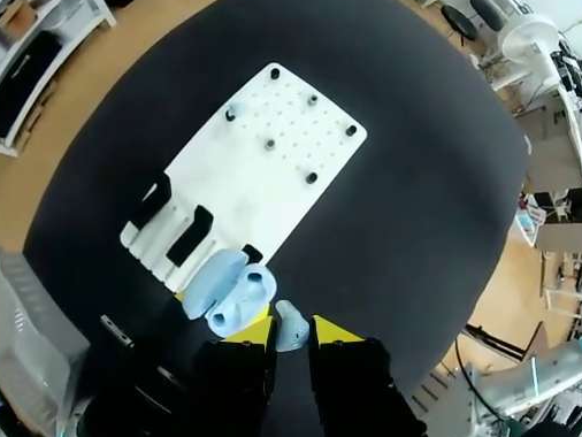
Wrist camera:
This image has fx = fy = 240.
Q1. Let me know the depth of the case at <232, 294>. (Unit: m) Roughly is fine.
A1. About 0.13 meters.

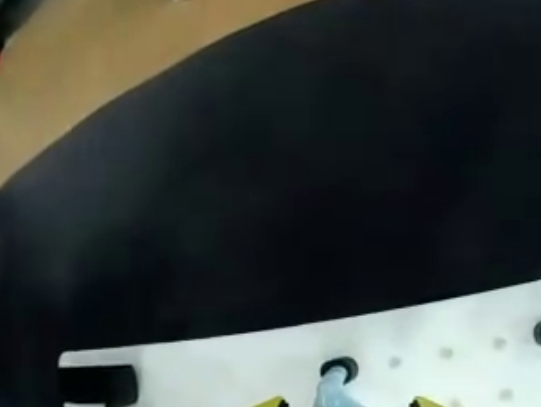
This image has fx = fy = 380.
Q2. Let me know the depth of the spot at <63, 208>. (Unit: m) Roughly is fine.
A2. About 0.26 meters.

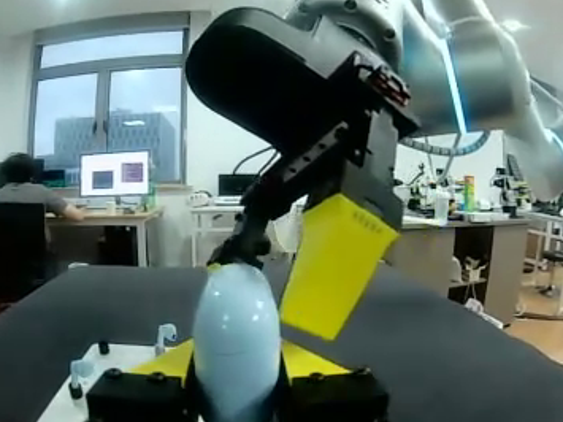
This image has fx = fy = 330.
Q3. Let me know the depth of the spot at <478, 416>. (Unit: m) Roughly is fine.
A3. About 0.19 meters.

